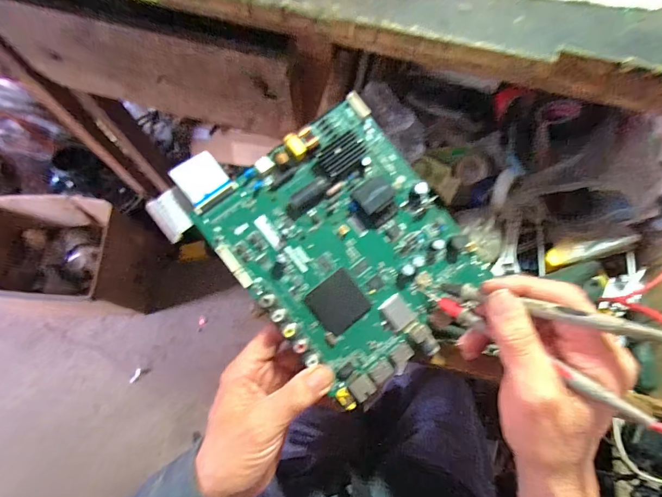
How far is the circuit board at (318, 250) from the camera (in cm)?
27.3
